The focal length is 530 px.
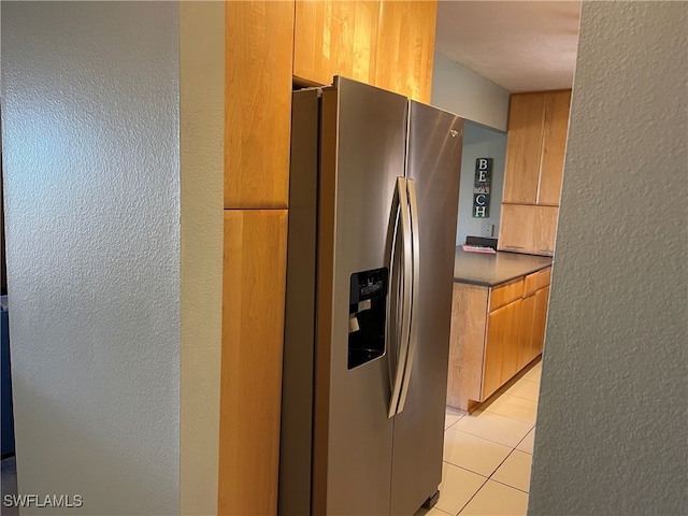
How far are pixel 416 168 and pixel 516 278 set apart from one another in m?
1.98

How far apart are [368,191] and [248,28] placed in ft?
1.99

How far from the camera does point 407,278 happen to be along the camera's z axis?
75.2 inches

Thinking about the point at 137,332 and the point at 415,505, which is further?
the point at 415,505

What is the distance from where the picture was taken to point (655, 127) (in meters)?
0.55

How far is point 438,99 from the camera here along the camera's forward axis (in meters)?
3.69

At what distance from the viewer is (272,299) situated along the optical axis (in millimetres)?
1657

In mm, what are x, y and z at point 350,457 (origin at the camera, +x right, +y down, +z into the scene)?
(24, 689, 1815)

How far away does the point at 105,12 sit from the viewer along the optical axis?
1300 mm

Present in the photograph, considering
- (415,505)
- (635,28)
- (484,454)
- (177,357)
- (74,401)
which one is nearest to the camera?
(635,28)

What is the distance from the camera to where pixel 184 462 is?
1.29m

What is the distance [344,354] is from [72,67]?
114 centimetres

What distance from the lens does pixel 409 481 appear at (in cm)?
221

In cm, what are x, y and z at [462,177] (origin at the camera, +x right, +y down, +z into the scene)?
(117, -79, 516)

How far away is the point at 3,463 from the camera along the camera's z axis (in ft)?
8.59

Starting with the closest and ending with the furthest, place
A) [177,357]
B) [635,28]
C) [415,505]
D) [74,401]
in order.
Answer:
1. [635,28]
2. [177,357]
3. [74,401]
4. [415,505]

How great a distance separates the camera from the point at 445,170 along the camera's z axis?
7.21 feet

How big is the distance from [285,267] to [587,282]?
3.88 feet

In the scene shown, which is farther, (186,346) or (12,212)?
(12,212)

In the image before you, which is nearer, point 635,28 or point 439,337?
point 635,28

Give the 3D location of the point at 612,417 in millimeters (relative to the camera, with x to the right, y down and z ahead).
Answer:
(308, 184, 604)

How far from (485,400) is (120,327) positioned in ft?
9.32

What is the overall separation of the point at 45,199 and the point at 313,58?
0.91 meters
